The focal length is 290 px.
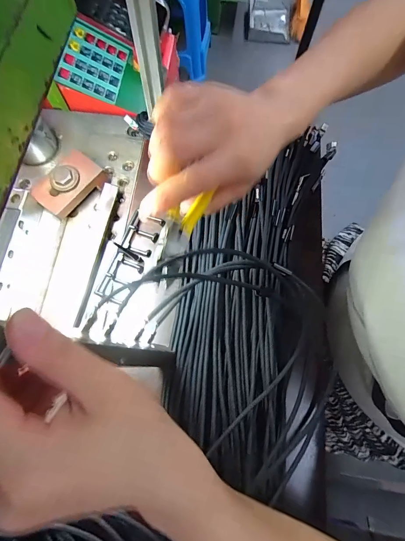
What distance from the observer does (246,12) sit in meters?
1.55

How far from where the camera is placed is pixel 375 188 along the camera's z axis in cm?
45.5

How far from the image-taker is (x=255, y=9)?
5.443 feet

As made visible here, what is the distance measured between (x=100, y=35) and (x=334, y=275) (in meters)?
0.53

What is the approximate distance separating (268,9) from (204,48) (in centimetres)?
50.8

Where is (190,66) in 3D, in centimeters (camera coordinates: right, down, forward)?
(-6.0, -98.7, 139.3)

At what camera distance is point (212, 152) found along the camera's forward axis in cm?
19.9

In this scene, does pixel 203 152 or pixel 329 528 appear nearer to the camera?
pixel 203 152

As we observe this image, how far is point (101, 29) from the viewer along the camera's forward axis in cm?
46.9

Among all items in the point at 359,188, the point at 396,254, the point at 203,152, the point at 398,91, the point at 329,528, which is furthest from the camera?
the point at 329,528

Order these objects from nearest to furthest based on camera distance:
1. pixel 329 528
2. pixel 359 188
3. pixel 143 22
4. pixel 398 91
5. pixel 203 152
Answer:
pixel 203 152 → pixel 143 22 → pixel 398 91 → pixel 359 188 → pixel 329 528

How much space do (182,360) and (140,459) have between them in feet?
0.46

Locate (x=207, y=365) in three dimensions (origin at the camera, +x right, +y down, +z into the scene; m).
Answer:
(0.005, 0.090, 0.273)

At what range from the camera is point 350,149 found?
426 mm

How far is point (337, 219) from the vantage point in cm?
50.1

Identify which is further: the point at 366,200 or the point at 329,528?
the point at 329,528

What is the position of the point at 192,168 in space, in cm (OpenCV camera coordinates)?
(-0.7, -7.0, 19.7)

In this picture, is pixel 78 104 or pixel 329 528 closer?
pixel 78 104

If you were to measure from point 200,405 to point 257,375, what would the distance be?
2.29 inches

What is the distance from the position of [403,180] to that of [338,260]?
239mm

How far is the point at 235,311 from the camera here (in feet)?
0.93

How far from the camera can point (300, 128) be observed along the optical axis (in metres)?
0.26

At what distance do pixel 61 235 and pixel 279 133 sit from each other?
253mm
